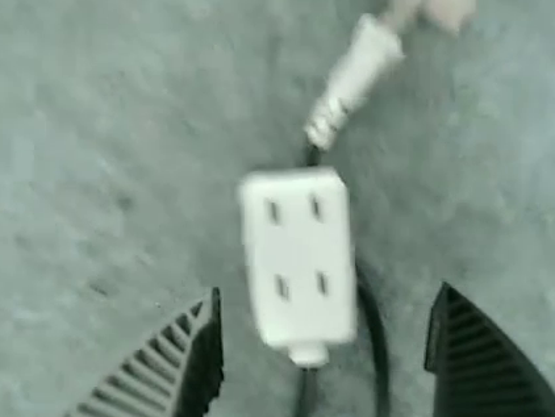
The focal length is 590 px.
[request] Find the real distance, not the image one, between the spot at [535, 149] and the socket at [296, 257]. Measure in cm.
[reply] 11.1 cm
[request] Find the real distance, not the image one, between the spot at [166, 105] and the spot at [17, 341]. Measure in cm.
[reply] 8.4 cm
[request] Find the real distance, not the image one, between the spot at [9, 342] and the spot at [467, 196]. Measure in cm.
[reply] 15.4 cm
